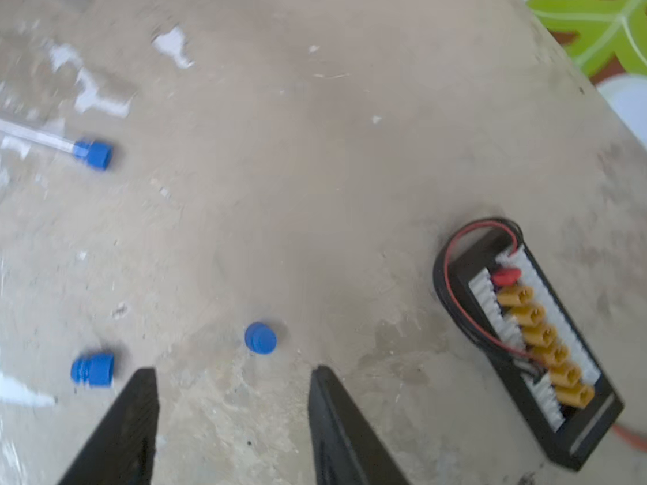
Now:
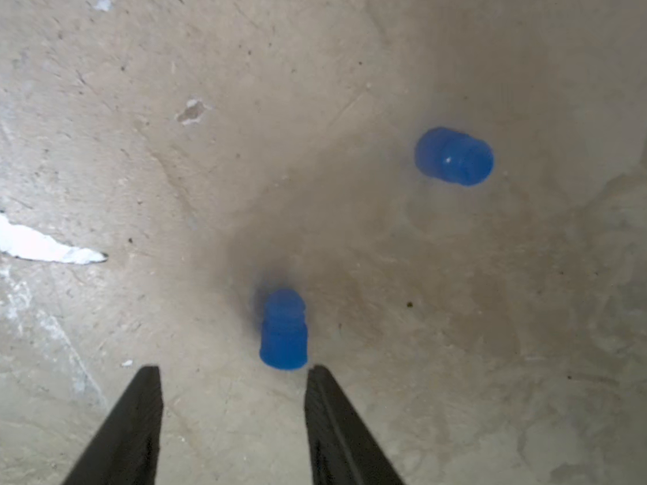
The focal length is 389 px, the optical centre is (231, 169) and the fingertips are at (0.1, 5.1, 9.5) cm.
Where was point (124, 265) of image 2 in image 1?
[67, 408]
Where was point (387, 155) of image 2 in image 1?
[228, 338]
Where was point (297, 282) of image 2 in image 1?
[175, 424]
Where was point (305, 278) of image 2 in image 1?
[180, 421]
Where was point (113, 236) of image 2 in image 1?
[64, 387]
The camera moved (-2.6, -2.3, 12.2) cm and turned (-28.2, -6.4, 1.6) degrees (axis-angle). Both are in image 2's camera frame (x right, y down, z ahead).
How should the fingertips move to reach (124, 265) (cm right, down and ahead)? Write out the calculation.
In image 1: (67, 408)
Lens distortion: small, but non-square pixels can throw off triangulation
Depth by eye: about 12.8 cm
Right of the camera: about -3.5 cm
Down from the camera: about 3.0 cm
Offset = (right, down, depth) - fingertips = (-3.5, 3.0, 12.8) - (0.1, 5.1, 9.5) = (-3.6, -2.1, 3.3) cm
Is that point where the fingertips would close? no
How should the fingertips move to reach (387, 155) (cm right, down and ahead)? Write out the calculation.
In image 1: (228, 338)
Lens distortion: small
Without the rotation = (228, 338) rotated by (28.2, 6.4, -1.6) degrees = (273, 137)
Shift in x = 273 - 387 = -114 px
Pixels from centre = 273 - 231 = 42 px
Depth = (focal length * move right - pixels from centre * move ahead) / shift = (389 * (-2.6) - 42 * 12.2) / (-114) = (-1011.4 - 512.4) / (-114) = -1523.8 / (-114) = 13.4 cm
Right of the camera = (x - centre x) * depth / focal length = (387 - 231) * 13.4 / 389 = 5.4 cm
Down from the camera = (y - centre y) * depth / focal length = (155 - 169) * 13.4 / 389 = -0.5 cm
Offset = (right, down, depth) - fingertips = (5.4, -0.5, 13.4) - (0.1, 5.1, 9.5) = (5.3, -5.6, 3.9) cm
Is that point where the fingertips would close? no
